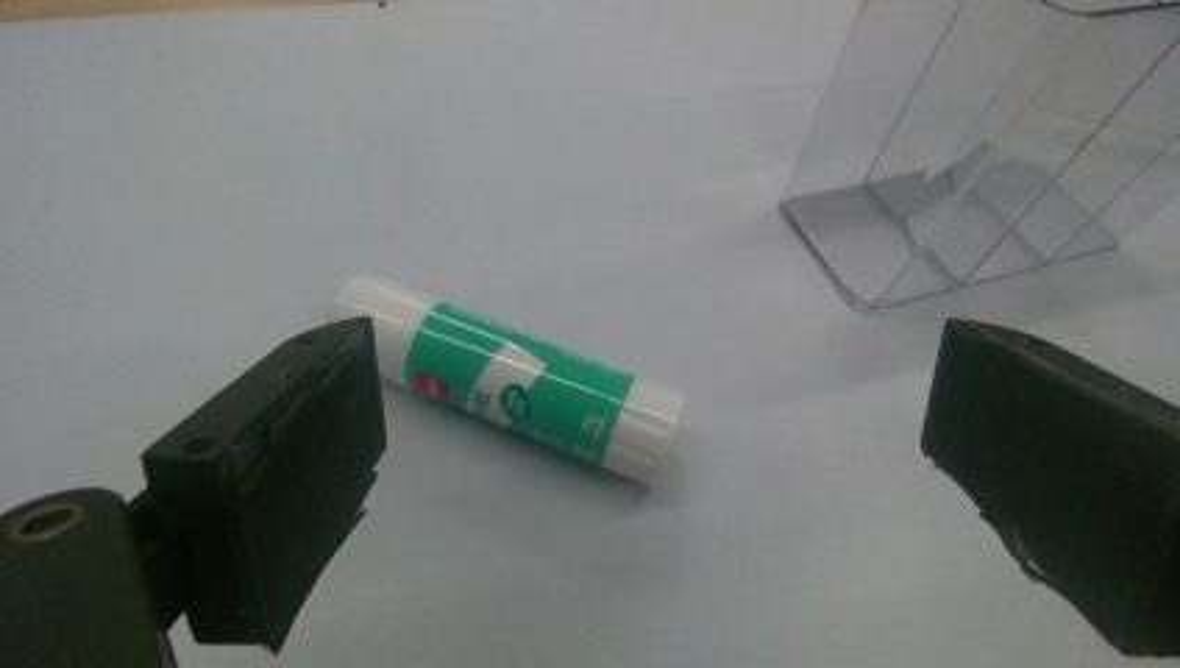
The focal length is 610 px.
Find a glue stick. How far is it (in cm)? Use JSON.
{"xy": [596, 410], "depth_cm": 14.9}
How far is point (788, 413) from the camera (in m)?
0.180
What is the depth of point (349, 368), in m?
0.082
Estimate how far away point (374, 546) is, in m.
0.148
